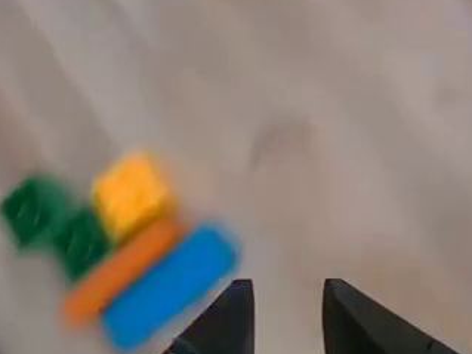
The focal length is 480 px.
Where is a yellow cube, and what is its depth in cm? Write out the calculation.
Position in the image: (133, 193)
Opposite edges: (99, 216), (163, 175)
Apparent span = sqrt((163 - 99)**2 + (216 - 175)**2) = 76 px
Physical span ~ 3.8 cm
Depth = focal length * physical span / apparent span = 480 * 3.8 / 76 = 24.0 cm
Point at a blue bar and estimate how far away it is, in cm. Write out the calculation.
Position in the image: (164, 288)
Opposite edges: (111, 338), (232, 236)
Apparent span = sqrt((232 - 111)**2 + (338 - 236)**2) = 158 px
Physical span ~ 8.0 cm
Depth = focal length * physical span / apparent span = 480 * 8.0 / 158 = 24.3 cm
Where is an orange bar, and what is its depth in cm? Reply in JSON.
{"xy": [120, 273], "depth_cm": 23.5}
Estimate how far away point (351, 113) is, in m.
0.226
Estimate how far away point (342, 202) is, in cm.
22.6
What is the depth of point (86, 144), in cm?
27.0
